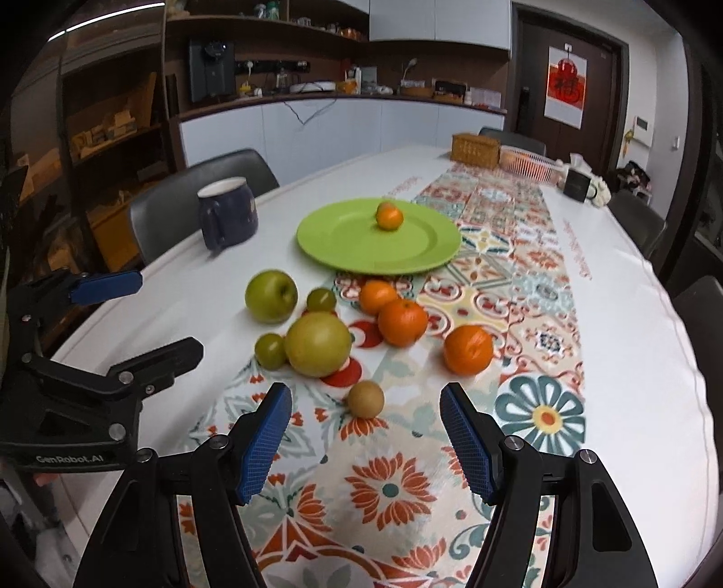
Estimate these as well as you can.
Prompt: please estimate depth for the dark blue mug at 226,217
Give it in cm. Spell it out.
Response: Thirty-four centimetres

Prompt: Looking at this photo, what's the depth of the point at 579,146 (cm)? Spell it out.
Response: One hundred forty-five centimetres

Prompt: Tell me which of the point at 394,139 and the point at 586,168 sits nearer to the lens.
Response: The point at 586,168

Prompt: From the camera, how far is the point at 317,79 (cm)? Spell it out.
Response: One hundred fifty-one centimetres

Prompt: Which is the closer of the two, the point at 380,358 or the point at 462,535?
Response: The point at 462,535

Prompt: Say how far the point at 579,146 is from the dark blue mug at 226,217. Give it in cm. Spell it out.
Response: Two hundred fifty-three centimetres

